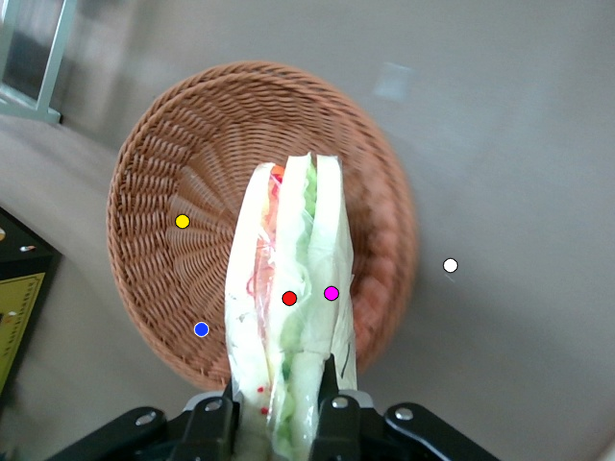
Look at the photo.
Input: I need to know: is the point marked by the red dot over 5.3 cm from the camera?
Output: Yep.
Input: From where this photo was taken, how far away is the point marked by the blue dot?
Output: 38.5 cm.
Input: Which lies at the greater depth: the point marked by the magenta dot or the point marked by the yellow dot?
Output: The point marked by the yellow dot.
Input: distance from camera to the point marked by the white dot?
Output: 32.2 cm.
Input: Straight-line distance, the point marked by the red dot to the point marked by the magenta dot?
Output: 1.5 cm.
